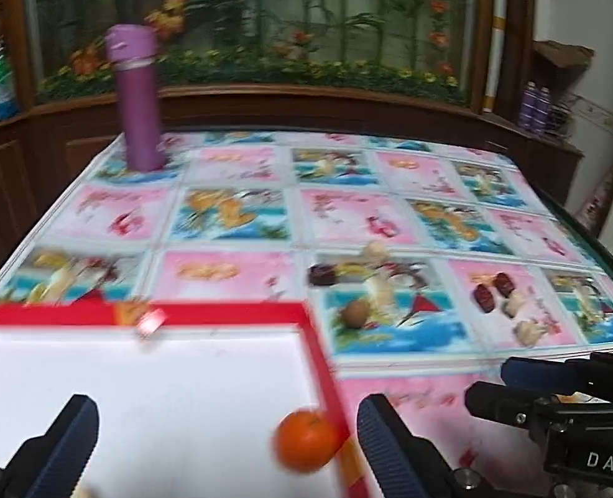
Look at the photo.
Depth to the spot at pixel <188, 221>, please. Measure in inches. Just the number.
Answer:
16.0
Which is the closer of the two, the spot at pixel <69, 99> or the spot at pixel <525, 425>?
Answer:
spot at pixel <525, 425>
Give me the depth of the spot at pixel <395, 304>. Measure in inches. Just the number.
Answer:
12.9
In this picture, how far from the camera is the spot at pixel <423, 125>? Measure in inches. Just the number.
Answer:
55.8
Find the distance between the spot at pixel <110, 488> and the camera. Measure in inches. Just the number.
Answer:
5.9
